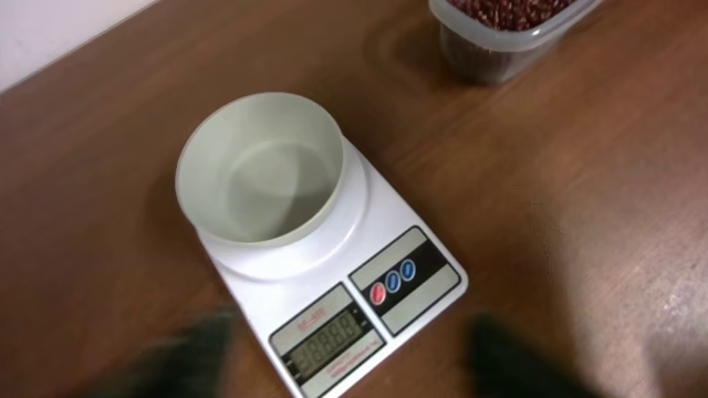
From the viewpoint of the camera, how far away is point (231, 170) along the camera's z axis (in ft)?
0.974

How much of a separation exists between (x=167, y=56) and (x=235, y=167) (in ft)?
0.775

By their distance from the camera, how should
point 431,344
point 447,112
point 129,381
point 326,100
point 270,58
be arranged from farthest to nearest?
1. point 270,58
2. point 326,100
3. point 447,112
4. point 431,344
5. point 129,381

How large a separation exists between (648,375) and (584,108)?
0.746 feet

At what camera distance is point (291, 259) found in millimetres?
268

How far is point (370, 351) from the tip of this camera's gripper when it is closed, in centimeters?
17.8

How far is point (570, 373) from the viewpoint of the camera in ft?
0.821

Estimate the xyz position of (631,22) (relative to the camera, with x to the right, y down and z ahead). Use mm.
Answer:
(292, -187, 375)

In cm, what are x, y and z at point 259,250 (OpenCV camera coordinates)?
(-7.2, 3.8, 27.1)

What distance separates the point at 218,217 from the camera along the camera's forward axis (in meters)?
0.270

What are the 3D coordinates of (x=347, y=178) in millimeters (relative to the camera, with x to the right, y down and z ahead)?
(-5, -17, 290)

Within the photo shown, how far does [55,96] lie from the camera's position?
425mm

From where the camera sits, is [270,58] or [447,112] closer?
[447,112]

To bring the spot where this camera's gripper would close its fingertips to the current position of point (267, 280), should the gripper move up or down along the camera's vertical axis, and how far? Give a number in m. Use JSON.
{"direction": "down", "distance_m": 0.027}

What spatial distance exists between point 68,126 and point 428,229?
41.4cm

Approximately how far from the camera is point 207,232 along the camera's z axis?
0.230 metres

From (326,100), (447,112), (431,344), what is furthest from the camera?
(326,100)

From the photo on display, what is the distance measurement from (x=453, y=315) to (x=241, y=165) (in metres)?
0.208

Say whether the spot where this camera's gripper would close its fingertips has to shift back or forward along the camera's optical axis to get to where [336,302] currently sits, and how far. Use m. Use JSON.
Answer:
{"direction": "forward", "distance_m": 0.172}

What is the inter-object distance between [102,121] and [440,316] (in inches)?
16.20

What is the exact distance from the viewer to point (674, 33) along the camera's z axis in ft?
1.191

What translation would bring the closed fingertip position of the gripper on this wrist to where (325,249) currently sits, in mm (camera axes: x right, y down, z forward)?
(-21, 4, 178)

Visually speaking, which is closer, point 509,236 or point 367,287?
point 367,287

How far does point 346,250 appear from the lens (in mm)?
280

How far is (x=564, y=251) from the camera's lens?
0.285 m

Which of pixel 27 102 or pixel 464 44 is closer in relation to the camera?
pixel 464 44

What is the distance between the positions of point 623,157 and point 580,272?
0.118 metres
